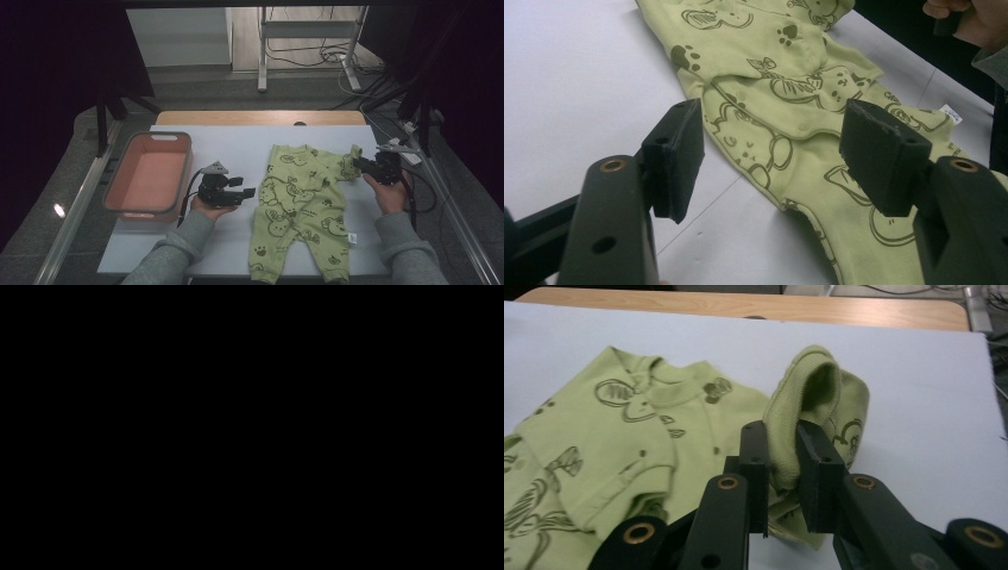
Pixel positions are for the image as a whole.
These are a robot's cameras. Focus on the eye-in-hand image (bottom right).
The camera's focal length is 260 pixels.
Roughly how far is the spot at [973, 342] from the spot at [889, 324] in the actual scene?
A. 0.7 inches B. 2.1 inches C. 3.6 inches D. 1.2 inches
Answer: C
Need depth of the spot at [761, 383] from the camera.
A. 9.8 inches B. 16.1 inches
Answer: A
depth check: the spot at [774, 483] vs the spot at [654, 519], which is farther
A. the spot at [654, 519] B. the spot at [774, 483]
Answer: B
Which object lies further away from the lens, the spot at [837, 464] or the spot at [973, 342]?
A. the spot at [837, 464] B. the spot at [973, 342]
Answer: B
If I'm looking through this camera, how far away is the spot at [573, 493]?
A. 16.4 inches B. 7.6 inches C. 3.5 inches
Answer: B
